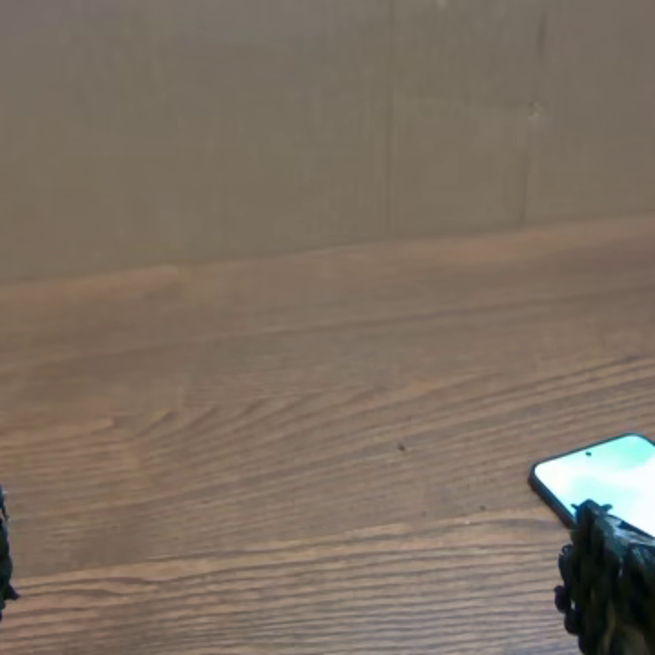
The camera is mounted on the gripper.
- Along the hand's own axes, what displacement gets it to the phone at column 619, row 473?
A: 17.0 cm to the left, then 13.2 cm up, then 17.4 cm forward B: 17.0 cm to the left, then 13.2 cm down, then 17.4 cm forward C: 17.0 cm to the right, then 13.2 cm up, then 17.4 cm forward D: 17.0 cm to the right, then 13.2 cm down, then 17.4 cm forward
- D: 17.0 cm to the right, then 13.2 cm down, then 17.4 cm forward
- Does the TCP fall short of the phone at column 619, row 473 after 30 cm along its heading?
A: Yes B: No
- B: No
